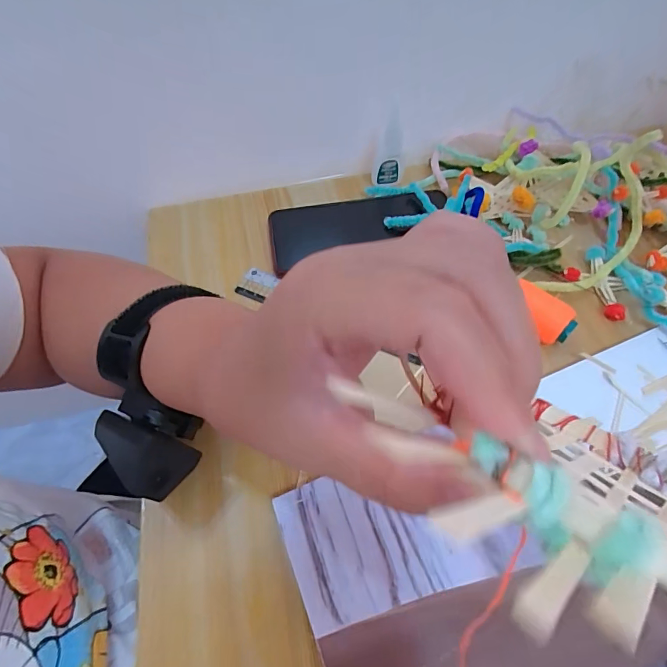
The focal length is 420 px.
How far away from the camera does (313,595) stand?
220mm

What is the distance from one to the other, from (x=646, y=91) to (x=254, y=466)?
0.55m

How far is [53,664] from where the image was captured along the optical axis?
176 mm

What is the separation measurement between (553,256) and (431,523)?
0.22m

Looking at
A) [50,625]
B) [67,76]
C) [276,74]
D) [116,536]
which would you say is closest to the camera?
[50,625]

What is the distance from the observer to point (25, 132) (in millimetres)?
369

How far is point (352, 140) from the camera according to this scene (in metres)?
0.36

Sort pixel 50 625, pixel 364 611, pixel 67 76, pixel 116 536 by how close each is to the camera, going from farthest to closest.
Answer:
pixel 67 76 → pixel 116 536 → pixel 364 611 → pixel 50 625

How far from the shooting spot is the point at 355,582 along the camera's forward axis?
0.734 ft

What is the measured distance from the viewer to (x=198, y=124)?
0.32 meters

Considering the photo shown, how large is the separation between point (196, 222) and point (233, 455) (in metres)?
0.24

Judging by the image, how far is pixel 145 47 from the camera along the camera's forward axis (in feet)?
0.77

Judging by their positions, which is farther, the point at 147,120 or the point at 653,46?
the point at 653,46

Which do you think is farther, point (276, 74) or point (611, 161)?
point (611, 161)

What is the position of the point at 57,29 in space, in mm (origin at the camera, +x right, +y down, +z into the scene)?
(-179, -197, 258)

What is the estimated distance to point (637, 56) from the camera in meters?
0.41

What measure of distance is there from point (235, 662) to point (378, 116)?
37.2cm

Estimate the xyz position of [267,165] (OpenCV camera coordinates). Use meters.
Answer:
(-0.062, -0.158, 0.381)

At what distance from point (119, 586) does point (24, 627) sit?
0.273ft

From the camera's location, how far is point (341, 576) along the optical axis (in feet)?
0.74

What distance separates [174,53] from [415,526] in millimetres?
302

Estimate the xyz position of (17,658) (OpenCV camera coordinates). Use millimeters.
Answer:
(-119, 122, 162)

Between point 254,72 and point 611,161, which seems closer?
point 254,72
